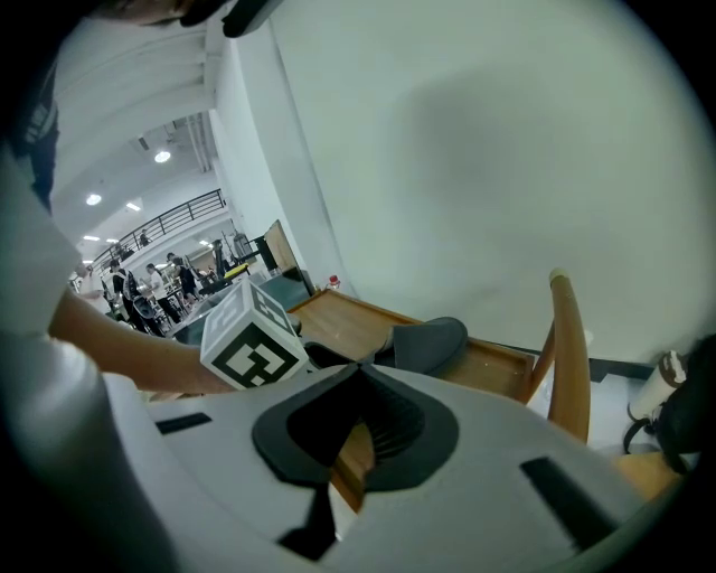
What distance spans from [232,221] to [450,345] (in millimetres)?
7295

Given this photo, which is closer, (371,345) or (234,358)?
(234,358)

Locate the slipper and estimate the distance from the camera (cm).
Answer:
[432,340], 25.3 cm

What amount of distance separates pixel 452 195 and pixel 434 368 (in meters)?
0.34

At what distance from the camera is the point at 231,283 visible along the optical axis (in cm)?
204.8

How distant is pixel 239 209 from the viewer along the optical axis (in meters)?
1.97

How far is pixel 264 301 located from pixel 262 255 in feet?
2.43

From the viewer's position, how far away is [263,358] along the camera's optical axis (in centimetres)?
11.5

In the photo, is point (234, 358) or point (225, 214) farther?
point (225, 214)

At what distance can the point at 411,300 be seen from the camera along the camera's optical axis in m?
0.55

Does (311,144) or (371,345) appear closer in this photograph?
(371,345)

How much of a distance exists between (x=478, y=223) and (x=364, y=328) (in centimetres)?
35.5

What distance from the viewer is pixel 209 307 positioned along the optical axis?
73.9cm

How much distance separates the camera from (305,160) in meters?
0.58

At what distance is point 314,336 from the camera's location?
0.43 metres

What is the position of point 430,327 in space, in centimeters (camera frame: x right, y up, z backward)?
(12.3, -8.1, -27.1)

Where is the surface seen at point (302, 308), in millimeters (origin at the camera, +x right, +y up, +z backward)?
(-206, -104, -599)

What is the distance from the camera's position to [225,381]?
0.10 meters
